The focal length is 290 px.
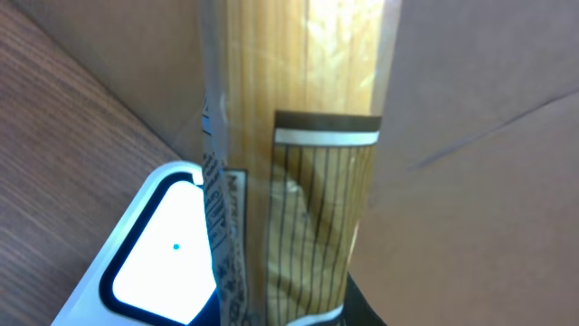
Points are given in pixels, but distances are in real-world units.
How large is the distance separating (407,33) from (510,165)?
4.15 inches

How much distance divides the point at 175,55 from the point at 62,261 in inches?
6.88

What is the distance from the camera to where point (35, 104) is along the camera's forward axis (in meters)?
0.235

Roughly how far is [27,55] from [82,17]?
56 mm

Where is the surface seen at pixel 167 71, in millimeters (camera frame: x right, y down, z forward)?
(-105, -80, 257)

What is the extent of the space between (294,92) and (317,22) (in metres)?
0.012

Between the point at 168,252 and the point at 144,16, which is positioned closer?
the point at 168,252

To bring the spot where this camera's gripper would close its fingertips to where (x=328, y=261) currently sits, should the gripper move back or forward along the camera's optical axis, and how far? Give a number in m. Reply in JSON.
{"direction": "back", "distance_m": 0.038}

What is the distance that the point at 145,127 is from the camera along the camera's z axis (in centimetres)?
28.3

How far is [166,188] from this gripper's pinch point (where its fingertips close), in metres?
0.116

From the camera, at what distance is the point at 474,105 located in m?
0.172

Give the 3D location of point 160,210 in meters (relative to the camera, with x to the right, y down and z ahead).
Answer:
(-0.078, 0.030, 0.180)

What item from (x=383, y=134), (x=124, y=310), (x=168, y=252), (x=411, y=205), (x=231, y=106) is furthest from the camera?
(x=411, y=205)

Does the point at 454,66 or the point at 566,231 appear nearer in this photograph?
the point at 454,66

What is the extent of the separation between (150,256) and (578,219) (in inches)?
10.44

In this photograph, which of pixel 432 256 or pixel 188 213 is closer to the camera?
pixel 188 213

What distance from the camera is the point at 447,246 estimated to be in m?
0.240

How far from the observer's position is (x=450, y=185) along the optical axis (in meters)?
0.208

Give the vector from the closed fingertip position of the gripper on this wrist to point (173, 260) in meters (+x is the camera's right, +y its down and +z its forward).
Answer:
(-0.068, 0.025, 0.082)

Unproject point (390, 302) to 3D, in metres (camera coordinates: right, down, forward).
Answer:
(0.112, 0.152, 0.315)

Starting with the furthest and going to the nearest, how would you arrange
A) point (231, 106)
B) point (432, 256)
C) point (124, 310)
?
point (432, 256)
point (124, 310)
point (231, 106)

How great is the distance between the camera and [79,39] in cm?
28.0

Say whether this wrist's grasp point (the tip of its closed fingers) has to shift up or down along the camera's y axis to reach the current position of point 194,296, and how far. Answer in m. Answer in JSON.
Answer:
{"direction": "down", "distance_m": 0.046}

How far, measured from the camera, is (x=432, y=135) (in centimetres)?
19.3

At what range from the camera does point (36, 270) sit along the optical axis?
0.190 m

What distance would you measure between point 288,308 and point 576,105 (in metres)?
0.187

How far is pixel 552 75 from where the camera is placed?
14.9 centimetres
